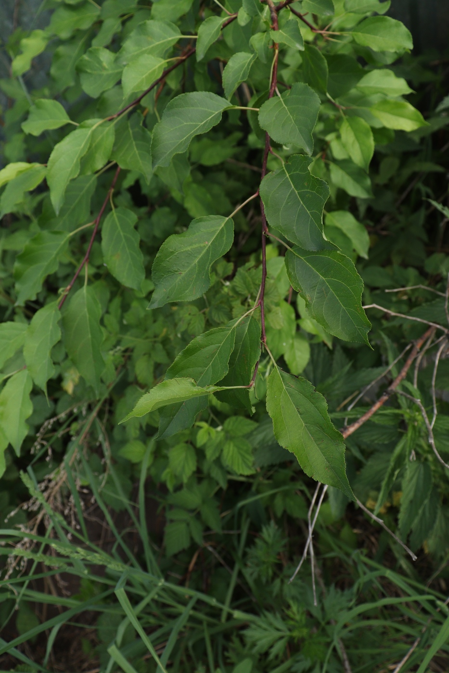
- more distant: the reddish-brown stem @ (x=90, y=241) or the green leaf @ (x=307, y=428): reddish-brown stem
- distance from the green leaf @ (x=307, y=428) to the thin bare stick @ (x=390, y=387) (mm): 160
- the thin bare stick @ (x=390, y=387) depth (mm): 450
